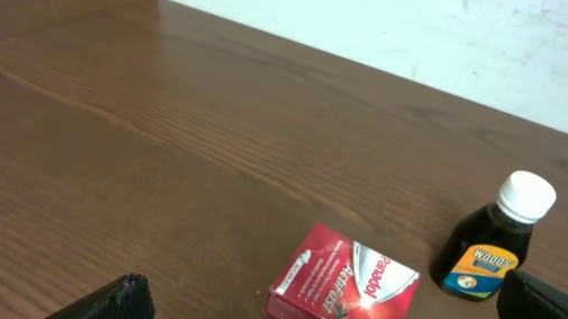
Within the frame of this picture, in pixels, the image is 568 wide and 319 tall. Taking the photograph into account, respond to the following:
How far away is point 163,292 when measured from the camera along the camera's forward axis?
259 millimetres

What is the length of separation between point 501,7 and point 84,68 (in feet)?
1.832

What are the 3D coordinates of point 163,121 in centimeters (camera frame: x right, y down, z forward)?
(-13.1, -4.2, 41.4)

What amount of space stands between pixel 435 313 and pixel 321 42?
0.483 meters

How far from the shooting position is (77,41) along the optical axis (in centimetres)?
53.2

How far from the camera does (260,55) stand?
580mm

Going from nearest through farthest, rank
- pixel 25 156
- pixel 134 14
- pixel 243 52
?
pixel 25 156 < pixel 243 52 < pixel 134 14

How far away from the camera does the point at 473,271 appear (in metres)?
0.259

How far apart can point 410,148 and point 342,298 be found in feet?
0.837

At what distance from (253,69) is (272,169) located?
0.222 meters

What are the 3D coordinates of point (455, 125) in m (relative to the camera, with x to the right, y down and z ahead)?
(0.242, -0.048, 0.496)

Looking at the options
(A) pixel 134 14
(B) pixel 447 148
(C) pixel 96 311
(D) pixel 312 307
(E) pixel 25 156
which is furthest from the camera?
(A) pixel 134 14

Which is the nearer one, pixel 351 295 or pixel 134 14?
pixel 351 295

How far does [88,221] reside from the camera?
29.9cm

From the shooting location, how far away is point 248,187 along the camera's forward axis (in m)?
0.350

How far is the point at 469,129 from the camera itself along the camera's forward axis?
49.3 cm

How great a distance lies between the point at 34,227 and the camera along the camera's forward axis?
0.288 metres

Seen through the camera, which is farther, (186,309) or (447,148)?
(447,148)

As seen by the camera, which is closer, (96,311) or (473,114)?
(96,311)

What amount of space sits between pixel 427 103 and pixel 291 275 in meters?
0.396

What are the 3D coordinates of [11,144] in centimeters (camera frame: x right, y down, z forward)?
(-24.7, -1.3, 35.5)

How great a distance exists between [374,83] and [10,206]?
0.462 meters

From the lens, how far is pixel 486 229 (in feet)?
0.791
